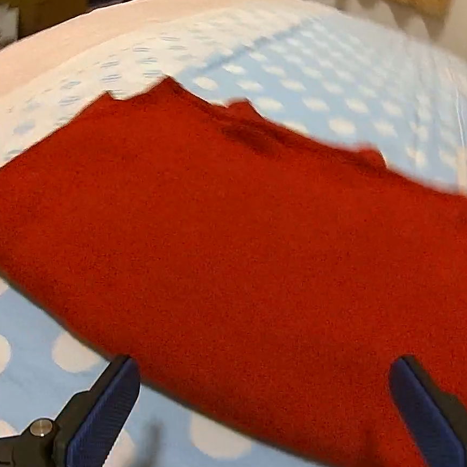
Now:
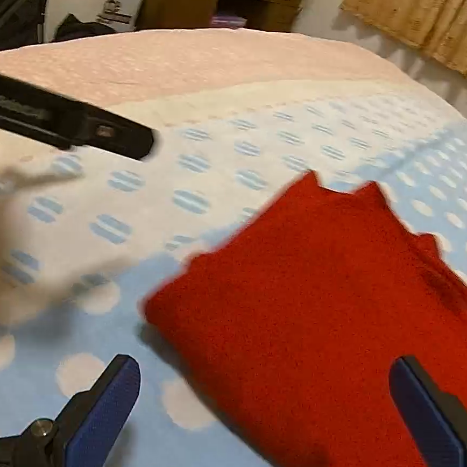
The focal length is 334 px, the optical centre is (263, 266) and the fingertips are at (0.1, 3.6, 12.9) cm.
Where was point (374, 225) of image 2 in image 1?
[166, 108]
